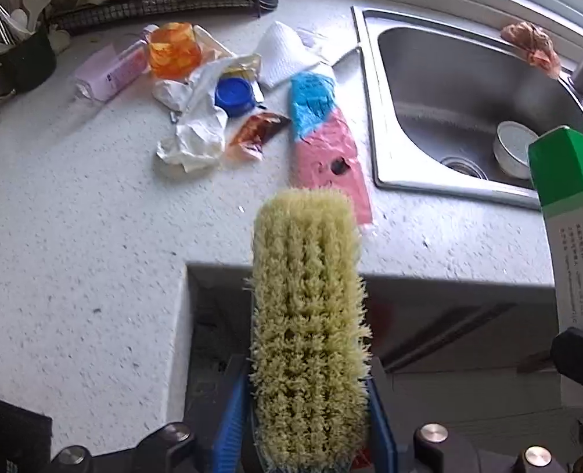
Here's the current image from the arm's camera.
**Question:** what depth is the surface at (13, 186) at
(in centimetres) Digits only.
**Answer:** 31.0

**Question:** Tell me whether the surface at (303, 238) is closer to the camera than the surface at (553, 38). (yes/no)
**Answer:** yes

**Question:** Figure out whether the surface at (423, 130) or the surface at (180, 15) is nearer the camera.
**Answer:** surface at (180, 15)

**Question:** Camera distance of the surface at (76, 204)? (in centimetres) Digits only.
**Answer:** 29.6

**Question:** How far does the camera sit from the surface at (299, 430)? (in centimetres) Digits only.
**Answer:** 8.1

